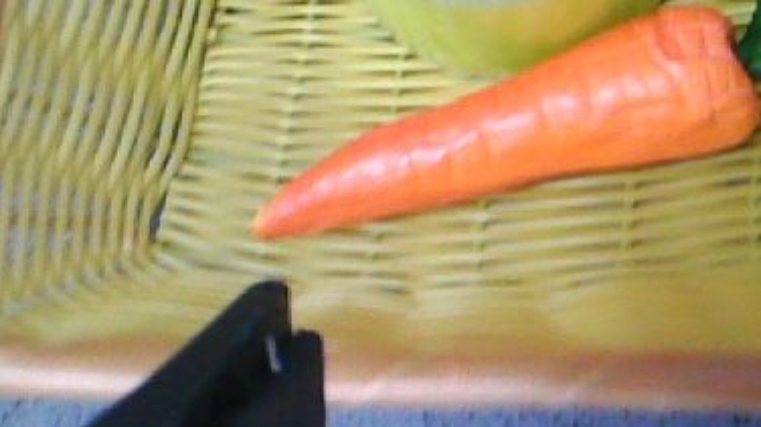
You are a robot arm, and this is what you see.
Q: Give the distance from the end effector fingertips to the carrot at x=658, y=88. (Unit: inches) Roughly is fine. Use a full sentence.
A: The carrot is located 6 inches from the end effector's fingertips.
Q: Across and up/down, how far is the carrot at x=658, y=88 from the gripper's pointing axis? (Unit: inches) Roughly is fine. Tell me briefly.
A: Shift 1 inch right and 1 inch down.
